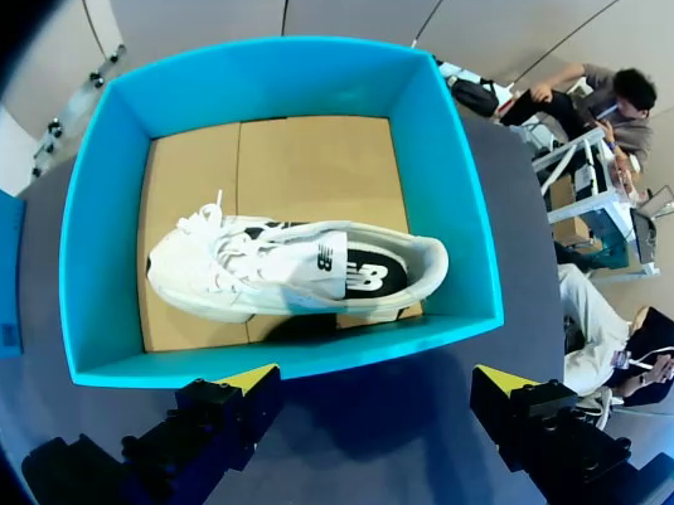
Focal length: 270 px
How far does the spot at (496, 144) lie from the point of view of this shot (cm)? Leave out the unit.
40
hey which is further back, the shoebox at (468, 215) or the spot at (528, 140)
spot at (528, 140)
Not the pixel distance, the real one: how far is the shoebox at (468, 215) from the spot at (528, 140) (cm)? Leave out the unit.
196
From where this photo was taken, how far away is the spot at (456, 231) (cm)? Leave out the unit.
23
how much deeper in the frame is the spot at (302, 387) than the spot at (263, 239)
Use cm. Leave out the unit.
7
